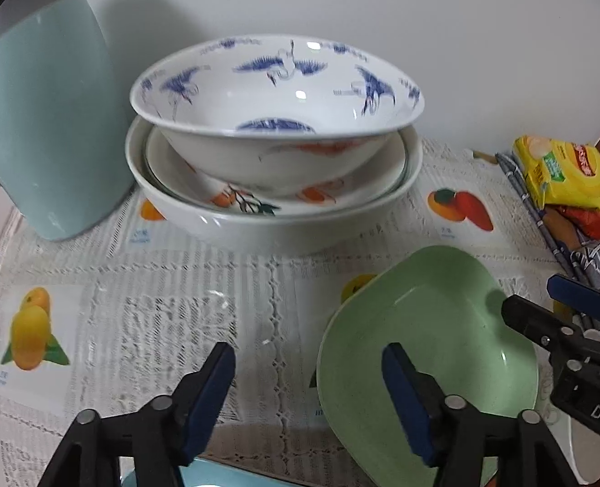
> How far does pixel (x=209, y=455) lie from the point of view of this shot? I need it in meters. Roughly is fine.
Depth: 0.11 m.
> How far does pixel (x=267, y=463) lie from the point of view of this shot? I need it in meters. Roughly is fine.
Depth: 0.11 m.
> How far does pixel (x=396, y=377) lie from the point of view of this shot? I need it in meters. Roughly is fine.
Depth: 0.09 m.
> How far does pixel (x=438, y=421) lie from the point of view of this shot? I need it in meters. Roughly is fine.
Depth: 0.06 m.
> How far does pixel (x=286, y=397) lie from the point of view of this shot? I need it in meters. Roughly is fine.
Depth: 0.13 m.
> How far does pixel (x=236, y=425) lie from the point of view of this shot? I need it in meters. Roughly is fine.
Depth: 0.12 m.
